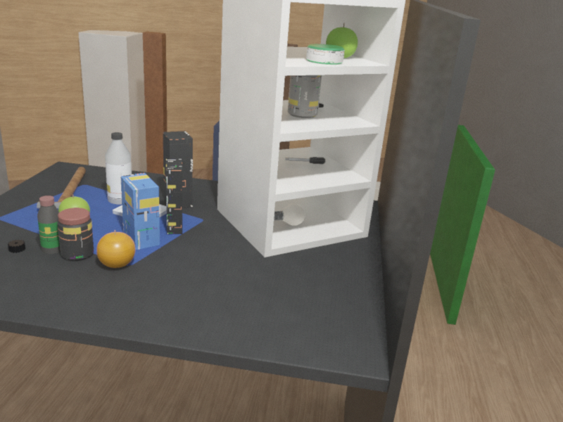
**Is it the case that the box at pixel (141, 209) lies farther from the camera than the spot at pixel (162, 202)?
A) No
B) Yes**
A

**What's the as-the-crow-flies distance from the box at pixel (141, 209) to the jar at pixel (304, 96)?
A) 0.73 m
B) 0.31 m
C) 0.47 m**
C

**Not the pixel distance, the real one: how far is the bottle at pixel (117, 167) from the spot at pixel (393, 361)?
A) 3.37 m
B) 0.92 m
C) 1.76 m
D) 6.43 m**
B

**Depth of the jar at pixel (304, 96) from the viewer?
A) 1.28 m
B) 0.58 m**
A

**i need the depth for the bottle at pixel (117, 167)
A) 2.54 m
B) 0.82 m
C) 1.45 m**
C

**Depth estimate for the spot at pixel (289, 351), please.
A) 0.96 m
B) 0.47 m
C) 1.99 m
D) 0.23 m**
A

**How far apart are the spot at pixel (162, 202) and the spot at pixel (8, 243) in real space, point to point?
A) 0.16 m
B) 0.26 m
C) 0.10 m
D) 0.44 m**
D

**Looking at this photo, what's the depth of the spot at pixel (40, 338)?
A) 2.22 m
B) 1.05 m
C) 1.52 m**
A

